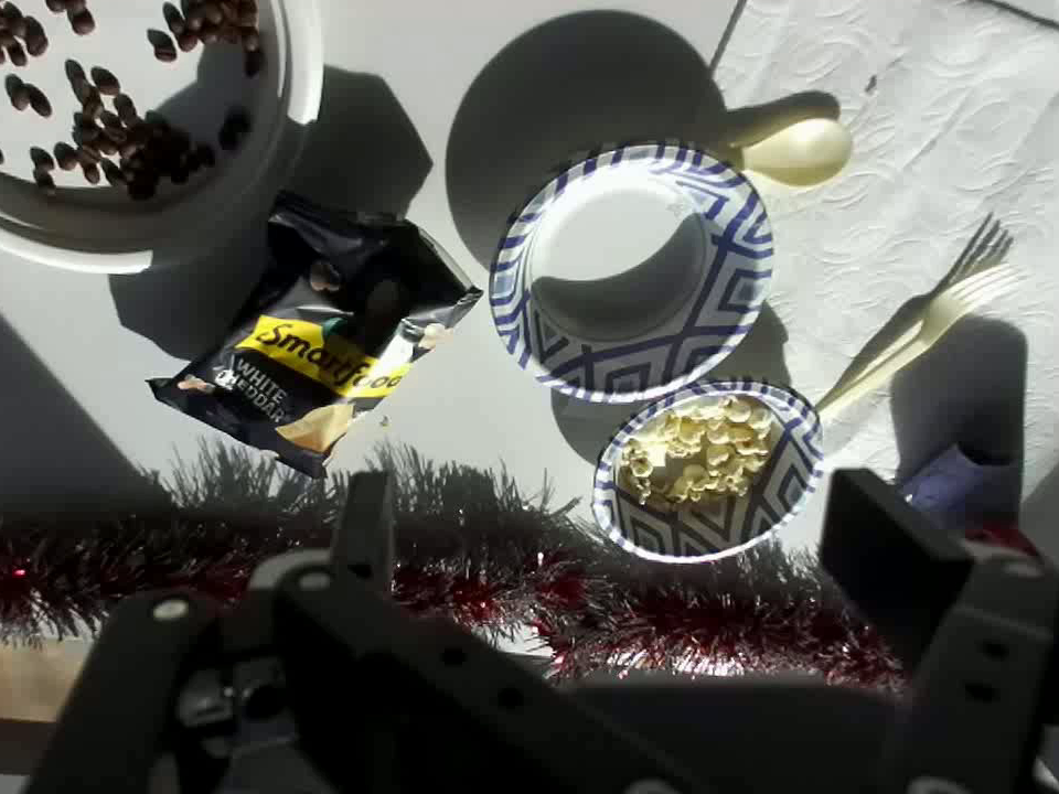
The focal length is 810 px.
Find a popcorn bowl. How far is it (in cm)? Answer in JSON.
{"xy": [697, 530], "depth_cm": 54.3}
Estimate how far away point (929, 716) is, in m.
0.079
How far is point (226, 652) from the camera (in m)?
0.109
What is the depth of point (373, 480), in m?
0.151
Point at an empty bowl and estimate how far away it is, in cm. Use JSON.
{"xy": [630, 265], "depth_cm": 45.7}
